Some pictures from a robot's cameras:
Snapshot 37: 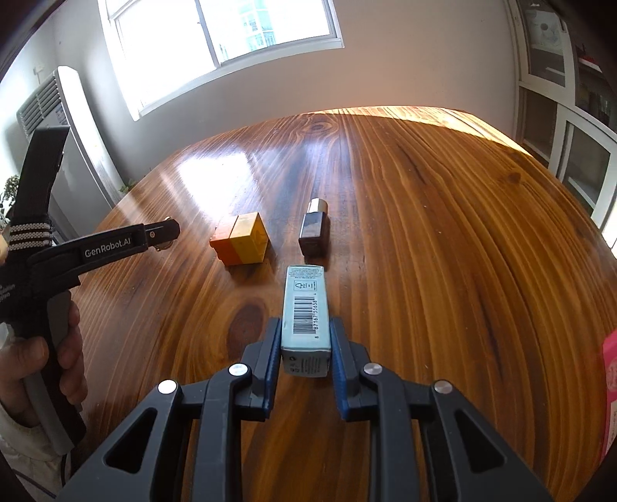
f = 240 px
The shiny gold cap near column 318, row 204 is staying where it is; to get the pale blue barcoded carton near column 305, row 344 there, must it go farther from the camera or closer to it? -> farther
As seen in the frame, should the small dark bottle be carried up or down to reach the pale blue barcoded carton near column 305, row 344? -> down
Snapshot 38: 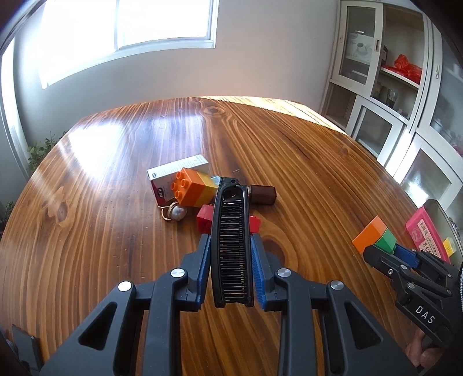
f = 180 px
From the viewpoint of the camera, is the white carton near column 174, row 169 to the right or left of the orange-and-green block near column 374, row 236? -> left
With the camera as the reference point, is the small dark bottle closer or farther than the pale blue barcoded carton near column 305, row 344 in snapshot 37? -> farther
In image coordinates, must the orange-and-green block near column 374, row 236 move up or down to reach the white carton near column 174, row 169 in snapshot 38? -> up
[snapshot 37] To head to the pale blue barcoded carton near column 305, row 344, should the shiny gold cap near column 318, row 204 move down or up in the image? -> down
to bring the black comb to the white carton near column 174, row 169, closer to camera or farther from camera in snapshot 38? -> farther
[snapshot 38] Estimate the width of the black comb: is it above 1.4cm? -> yes
